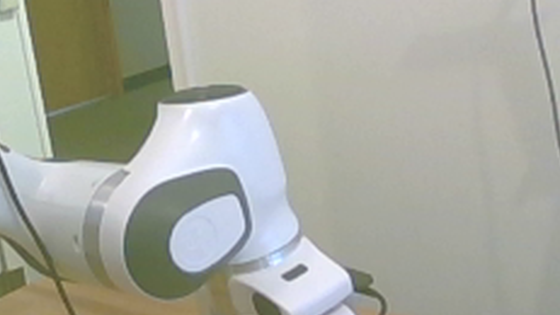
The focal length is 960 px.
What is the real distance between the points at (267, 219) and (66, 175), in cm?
15.6
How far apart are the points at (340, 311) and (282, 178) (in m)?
0.110
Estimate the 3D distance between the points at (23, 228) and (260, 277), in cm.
18.2
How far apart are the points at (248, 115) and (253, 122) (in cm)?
0.7
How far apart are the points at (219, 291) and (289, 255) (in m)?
0.063
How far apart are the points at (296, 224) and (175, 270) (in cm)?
13.8
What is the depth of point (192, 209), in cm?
65.6
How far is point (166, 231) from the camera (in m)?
0.644
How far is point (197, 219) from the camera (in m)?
0.659
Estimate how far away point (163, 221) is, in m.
0.644
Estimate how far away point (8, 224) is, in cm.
70.4
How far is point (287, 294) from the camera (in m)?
0.710
